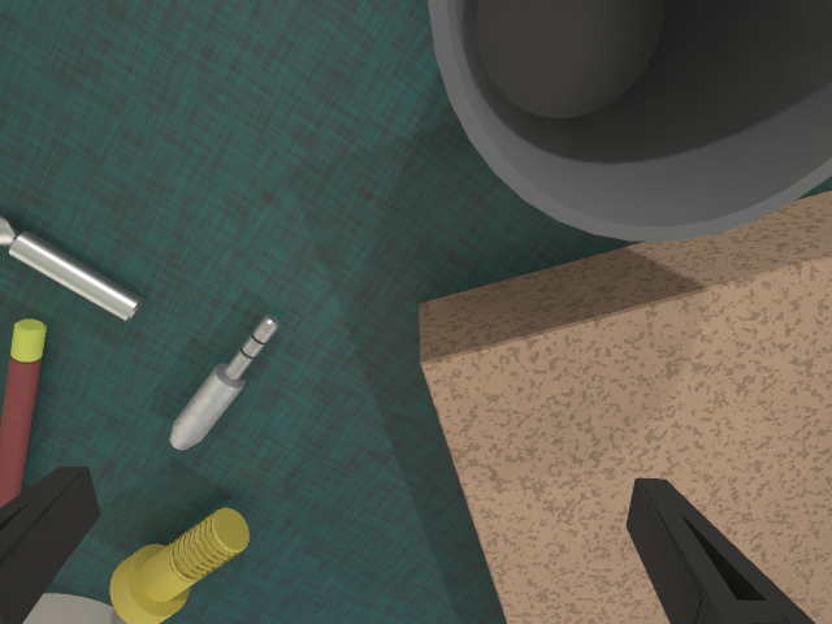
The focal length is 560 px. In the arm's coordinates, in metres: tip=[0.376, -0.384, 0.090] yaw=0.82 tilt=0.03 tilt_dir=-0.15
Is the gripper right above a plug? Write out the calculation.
Plug: pixel (220, 389)
Going straight down, the gripper lands at: (388, 279)
Gap right in the image ≈ -0.062 m
Gap up in the image ≈ -0.039 m
Image right, in the arm's axes = (cos(yaw), sin(yaw)) = (cos(0.82), sin(0.82)) = (0.682, 0.731)
Image up, in the arm's axes = (-sin(yaw), cos(yaw)) = (-0.731, 0.682)
Move = gap right × image right + gap up × image up = -0.062 × (0.682, 0.731) + (-0.039) × (-0.731, 0.682) = (-0.014, -0.072) m
Target = tip + move = (0.376, -0.384) + (-0.014, -0.072) = (0.362, -0.456) m
Length of the move = √((-0.014)² + (-0.072)²) = 0.073 m
Lined up (within 0.02 m)? 0.073 ≥ 0.02, so no
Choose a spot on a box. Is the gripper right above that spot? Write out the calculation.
Box: pixel (645, 399)
Going straight down, the gripper lands at: (388, 279)
Gap right in the image ≈ 0.081 m
Gap up in the image ≈ -0.020 m
Image right, in the arm's axes = (cos(yaw), sin(yaw)) = (cos(0.82), sin(0.82)) = (0.682, 0.731)
Image up, in the arm's axes = (-sin(yaw), cos(yaw)) = (-0.731, 0.682)
Move = gap right × image right + gap up × image up = 0.081 × (0.682, 0.731) + (-0.020) × (-0.731, 0.682) = (0.070, 0.046) m
Target = tip + move = (0.376, -0.384) + (0.070, 0.046) = (0.446, -0.338) m
Length of the move = √(0.070² + 0.046²) = 0.084 m
Lined up (within 0.02 m)? 0.084 ≥ 0.02, so no
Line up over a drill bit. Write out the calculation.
Drill bit: pixel (70, 272)
Going straight down, the gripper lands at: (388, 279)
Gap right in the image ≈ -0.109 m
Gap up in the image ≈ 0.005 m
Image right, in the arm's axes = (cos(yaw), sin(yaw)) = (cos(0.82), sin(0.82)) = (0.682, 0.731)
Image up, in the arm's axes = (-sin(yaw), cos(yaw)) = (-0.731, 0.682)
Move = gap right × image right + gap up × image up = -0.109 × (0.682, 0.731) + 0.005 × (-0.731, 0.682) = (-0.078, -0.076) m
Target = tip + move = (0.376, -0.384) + (-0.078, -0.076) = (0.298, -0.460) m
Length of the move = √((-0.078)² + (-0.076)²) = 0.109 m
Lined up before the move (within 0.02 m)? 0.109 ≥ 0.02, so no
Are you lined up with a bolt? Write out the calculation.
Bolt: pixel (174, 568)
Going straight down, the gripper lands at: (388, 279)
Gap right in the image ≈ -0.087 m
Gap up in the image ≈ -0.117 m
Image right, in the arm's axes = (cos(yaw), sin(yaw)) = (cos(0.82), sin(0.82)) = (0.682, 0.731)
Image up, in the arm's axes = (-sin(yaw), cos(yaw)) = (-0.731, 0.682)
Move = gap right × image right + gap up × image up = -0.087 × (0.682, 0.731) + (-0.117) × (-0.731, 0.682) = (0.026, -0.143) m
Target = tip + move = (0.376, -0.384) + (0.026, -0.143) = (0.402, -0.527) m
Length of the move = √(0.026² + (-0.143)²) = 0.145 m
Lined up (within 0.02 m)? 0.145 ≥ 0.02, so no
